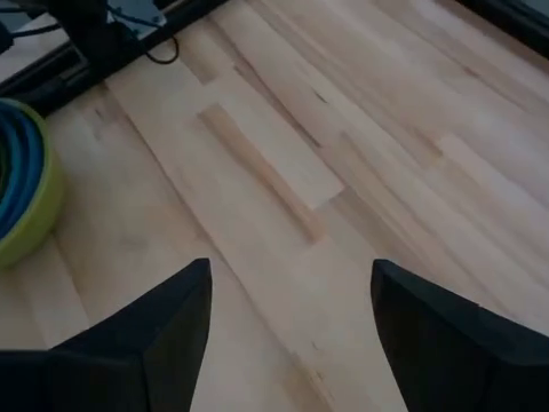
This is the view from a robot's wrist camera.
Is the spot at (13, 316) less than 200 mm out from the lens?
nope
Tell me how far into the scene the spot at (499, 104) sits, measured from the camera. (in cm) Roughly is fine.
38 cm
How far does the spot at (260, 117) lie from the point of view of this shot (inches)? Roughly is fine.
16 in
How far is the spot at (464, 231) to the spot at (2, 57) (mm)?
619 mm
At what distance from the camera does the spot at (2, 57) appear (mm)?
500 mm
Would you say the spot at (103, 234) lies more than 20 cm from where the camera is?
yep
